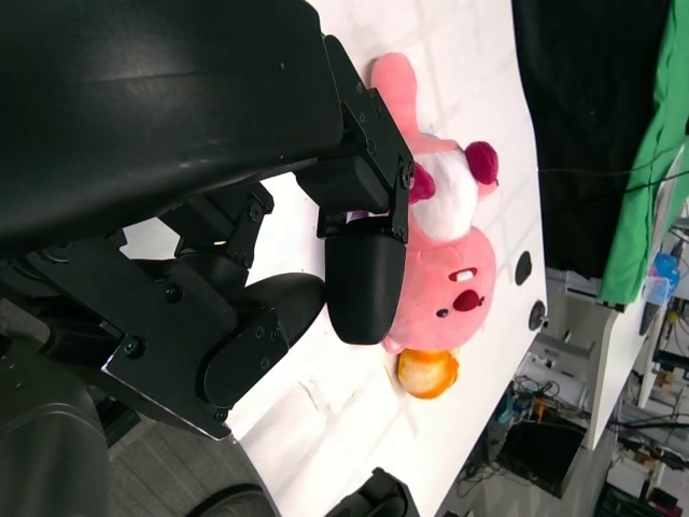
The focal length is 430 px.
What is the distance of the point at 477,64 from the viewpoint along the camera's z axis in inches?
18.57

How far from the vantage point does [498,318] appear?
0.679 m

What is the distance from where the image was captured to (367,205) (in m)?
0.131

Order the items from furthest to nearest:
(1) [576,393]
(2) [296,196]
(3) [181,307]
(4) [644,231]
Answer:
(1) [576,393] → (4) [644,231] → (2) [296,196] → (3) [181,307]

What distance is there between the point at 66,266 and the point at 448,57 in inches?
17.38

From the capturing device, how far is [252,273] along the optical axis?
31.0cm

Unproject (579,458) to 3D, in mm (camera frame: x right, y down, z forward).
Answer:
(1406, 1226, 2592)

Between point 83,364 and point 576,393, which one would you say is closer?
point 83,364

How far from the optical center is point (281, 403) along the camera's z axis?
1.203 ft

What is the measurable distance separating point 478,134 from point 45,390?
1.796 ft

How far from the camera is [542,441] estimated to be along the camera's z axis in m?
2.586

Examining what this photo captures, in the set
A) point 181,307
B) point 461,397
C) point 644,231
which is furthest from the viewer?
point 644,231

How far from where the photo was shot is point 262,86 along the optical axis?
2.92 inches

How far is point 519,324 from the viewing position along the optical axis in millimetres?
760

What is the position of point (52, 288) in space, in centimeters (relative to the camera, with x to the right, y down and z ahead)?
(-4.7, 0.5, 6.7)

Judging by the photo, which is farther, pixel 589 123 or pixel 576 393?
pixel 576 393

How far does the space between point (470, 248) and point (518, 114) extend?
0.327 meters

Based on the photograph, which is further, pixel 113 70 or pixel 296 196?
pixel 296 196

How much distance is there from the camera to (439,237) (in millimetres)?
327

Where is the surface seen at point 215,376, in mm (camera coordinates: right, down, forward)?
(-29, 26, 92)

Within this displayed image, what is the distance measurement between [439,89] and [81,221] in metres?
0.429

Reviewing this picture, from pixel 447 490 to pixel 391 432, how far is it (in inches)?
10.59

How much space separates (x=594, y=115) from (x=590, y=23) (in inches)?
6.32
